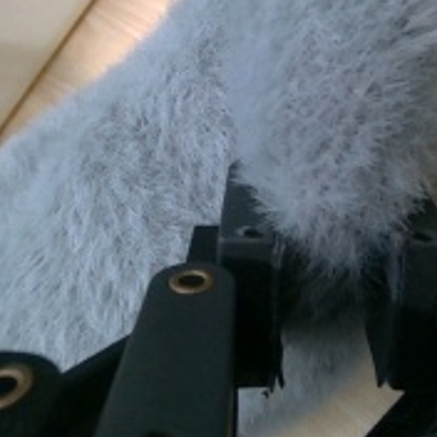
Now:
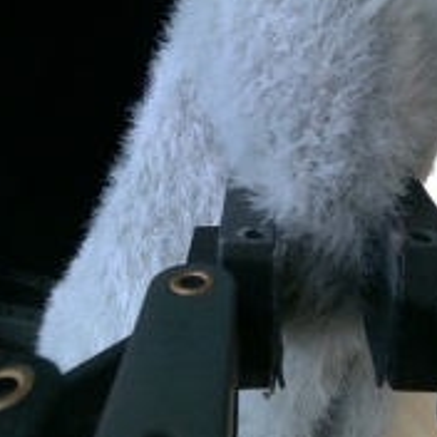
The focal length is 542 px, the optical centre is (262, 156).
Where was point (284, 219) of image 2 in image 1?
moved
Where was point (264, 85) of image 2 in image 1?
moved
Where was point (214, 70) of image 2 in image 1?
moved
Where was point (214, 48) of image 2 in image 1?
moved
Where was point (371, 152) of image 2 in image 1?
moved
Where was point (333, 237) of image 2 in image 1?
moved
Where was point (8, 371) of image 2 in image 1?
on the gripper
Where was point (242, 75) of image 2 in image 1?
moved
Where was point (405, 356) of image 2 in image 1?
on the gripper
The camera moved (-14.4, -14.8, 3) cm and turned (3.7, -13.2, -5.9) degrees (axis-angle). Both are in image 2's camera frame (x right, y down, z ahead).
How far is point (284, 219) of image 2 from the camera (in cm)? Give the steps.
In image 1: it moved, so can't triangulate
Depth ≈ 8.5 cm
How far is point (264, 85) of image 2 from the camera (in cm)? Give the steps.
In image 1: it moved, so can't triangulate
Depth ≈ 8.6 cm
